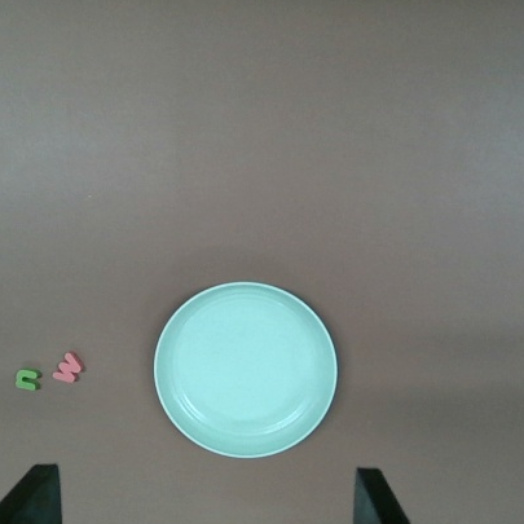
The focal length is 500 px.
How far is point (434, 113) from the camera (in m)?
0.51
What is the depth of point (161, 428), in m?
0.58
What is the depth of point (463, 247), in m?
0.53
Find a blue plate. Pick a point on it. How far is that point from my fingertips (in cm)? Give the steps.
Where the fingertips would meet: at (212, 479), depth ≈ 16.4 cm
Blue plate: at (246, 359), depth ≈ 56.2 cm
Ahead = object depth - fingertip depth = 56.2 - 16.4 = 39.8 cm
Right of the fingertips ≈ 1.2 cm
Down from the fingertips ≈ 1.0 cm
Straight-line distance = sqrt(ahead^2 + right^2 + down^2) = sqrt(39.8^2 + 1.2^2 + 1.0^2) = 39.8 cm
